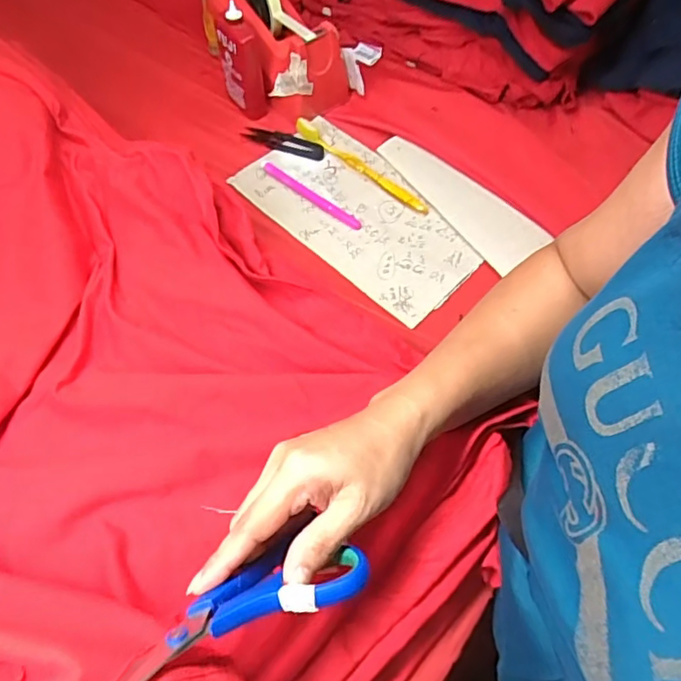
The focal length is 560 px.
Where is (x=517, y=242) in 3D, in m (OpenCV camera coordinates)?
(0.175, -0.097, 0.554)

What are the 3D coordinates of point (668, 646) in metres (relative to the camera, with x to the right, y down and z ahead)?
(0.123, 0.114, 0.214)

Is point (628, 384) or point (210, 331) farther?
point (210, 331)

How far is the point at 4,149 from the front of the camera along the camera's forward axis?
1.590ft

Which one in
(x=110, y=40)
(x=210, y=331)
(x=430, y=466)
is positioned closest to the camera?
(x=430, y=466)

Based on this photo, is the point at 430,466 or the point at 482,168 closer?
the point at 430,466

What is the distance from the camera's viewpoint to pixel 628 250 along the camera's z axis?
33.5 centimetres

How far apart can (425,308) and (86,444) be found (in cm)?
30.6

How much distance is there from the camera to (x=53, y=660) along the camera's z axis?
26.0 centimetres

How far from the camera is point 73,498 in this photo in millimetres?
390

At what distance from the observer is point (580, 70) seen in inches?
25.79

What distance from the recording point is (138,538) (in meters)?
0.388

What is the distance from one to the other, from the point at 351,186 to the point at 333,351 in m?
0.238

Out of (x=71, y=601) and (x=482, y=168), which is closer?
(x=71, y=601)

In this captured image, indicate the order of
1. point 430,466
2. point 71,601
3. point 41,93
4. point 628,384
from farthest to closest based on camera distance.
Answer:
point 41,93 → point 430,466 → point 71,601 → point 628,384

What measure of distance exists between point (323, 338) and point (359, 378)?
0.139 feet

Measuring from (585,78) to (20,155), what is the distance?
24.03 inches

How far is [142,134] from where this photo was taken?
2.090ft

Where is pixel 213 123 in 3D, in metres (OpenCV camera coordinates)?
(-0.144, -0.246, 0.631)

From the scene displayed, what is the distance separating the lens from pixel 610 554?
253 mm

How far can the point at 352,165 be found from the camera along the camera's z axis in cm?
60.8

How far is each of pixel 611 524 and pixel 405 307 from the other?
29.7cm

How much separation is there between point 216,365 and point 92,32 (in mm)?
535
